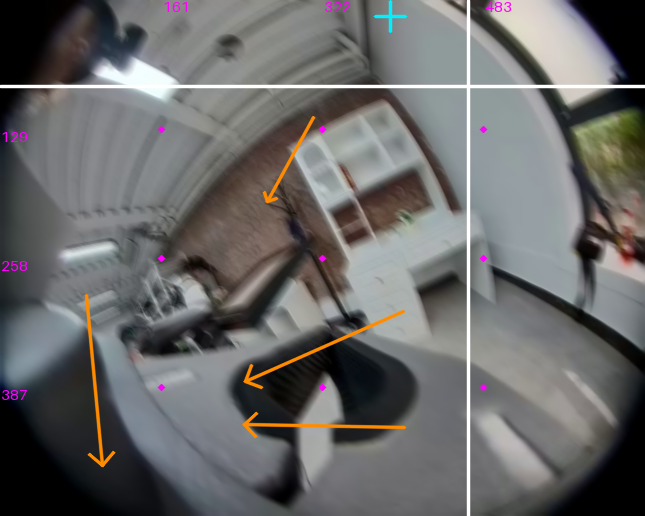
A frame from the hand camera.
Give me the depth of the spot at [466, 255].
About 3.7 ft
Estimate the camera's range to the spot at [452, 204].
About 4.5 ft
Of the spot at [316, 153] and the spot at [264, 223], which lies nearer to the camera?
The spot at [316, 153]
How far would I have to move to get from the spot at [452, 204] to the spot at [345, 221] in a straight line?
About 4.1 ft
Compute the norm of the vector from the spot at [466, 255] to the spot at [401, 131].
About 4.2 ft
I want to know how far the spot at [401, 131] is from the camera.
About 3.6 ft
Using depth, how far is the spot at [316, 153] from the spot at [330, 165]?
About 0.6 ft
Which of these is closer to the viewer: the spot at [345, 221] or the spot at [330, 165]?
The spot at [330, 165]
